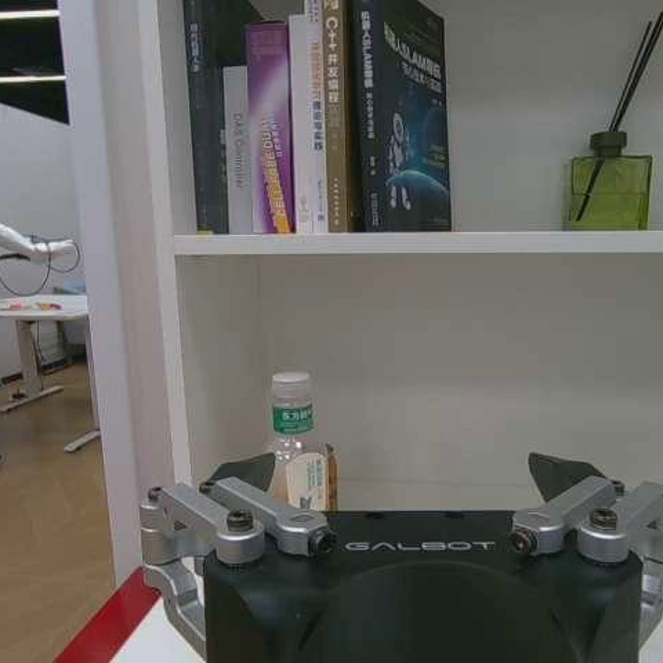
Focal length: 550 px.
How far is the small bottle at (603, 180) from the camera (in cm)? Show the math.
True size ≈ 8.8 cm
Opposite edges: (572, 179), (649, 183)
Apparent size = √((649 − 572)² + (183 − 179)²) = 77 px
Distance from the camera = focal length × true size / apparent size = 550 × 8.8 / 77 = 62.9 cm
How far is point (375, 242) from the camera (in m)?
0.472
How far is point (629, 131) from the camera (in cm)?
66.2
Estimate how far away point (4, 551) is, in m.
1.985
